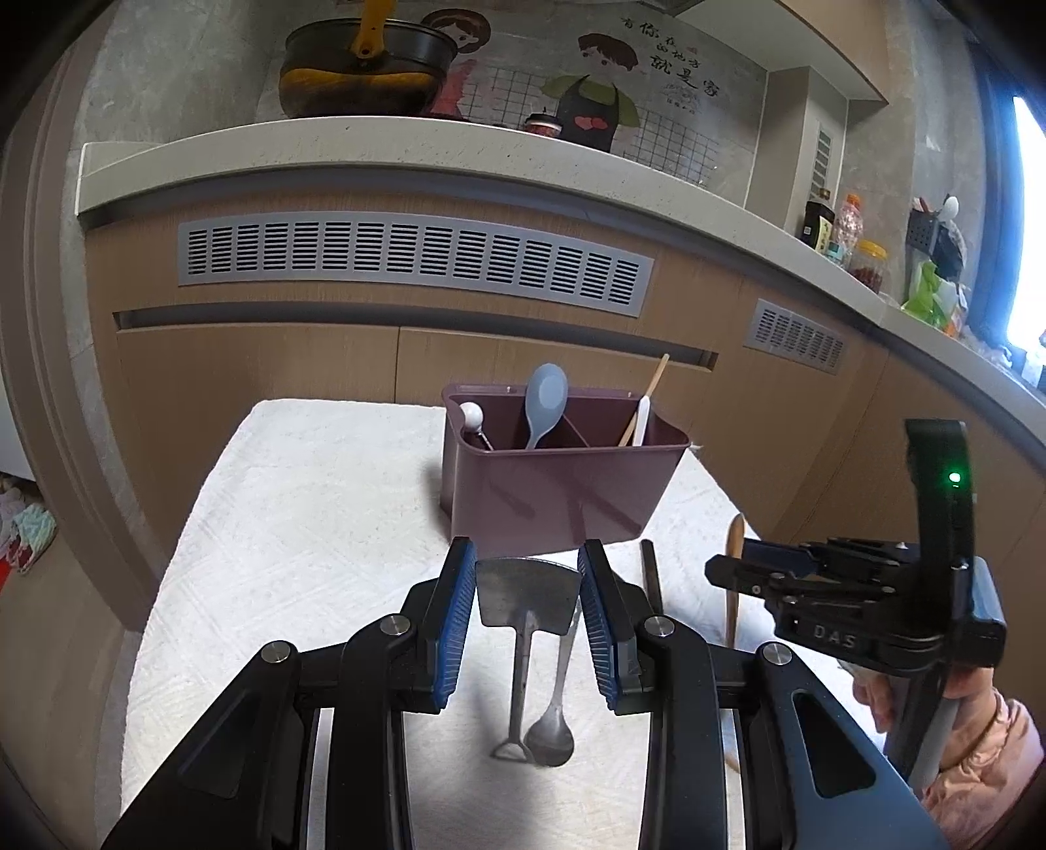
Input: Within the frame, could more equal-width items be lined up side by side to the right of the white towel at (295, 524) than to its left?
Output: yes
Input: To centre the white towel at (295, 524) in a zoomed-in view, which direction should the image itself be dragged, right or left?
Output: right
